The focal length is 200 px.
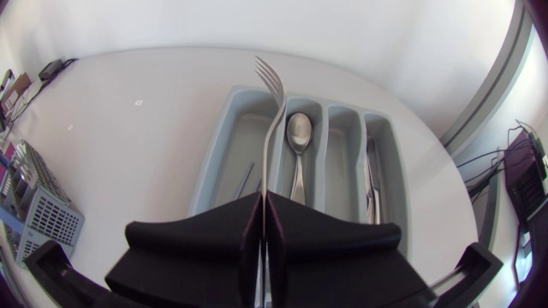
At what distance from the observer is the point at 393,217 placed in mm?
223

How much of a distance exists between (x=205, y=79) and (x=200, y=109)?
0.343ft

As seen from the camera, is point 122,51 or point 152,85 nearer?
point 152,85

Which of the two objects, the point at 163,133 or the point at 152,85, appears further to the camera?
the point at 152,85

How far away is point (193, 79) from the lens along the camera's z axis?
0.42 metres

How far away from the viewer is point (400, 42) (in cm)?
39.5

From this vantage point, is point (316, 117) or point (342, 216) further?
point (316, 117)

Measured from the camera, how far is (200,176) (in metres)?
0.22

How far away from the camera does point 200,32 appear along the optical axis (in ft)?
1.61

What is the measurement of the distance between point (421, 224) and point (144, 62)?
2.593ft

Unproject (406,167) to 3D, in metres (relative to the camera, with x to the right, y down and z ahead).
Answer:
(0.273, 0.045, 0.307)

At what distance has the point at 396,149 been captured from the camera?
263 millimetres

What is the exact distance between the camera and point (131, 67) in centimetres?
45.8

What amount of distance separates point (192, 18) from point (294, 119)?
44.2 centimetres

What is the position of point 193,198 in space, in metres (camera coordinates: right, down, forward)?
(-0.082, 0.062, 0.203)

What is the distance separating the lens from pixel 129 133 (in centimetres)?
31.1

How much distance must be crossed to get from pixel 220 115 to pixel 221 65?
9.74 inches

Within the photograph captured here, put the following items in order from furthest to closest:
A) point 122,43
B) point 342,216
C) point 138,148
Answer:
point 122,43 → point 138,148 → point 342,216

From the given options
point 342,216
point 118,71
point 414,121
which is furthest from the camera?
point 118,71

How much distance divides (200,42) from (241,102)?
355 mm

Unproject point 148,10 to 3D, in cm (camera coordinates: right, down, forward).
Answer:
(-37.4, -42.4, 42.4)

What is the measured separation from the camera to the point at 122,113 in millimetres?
342

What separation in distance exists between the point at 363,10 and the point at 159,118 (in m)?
0.54
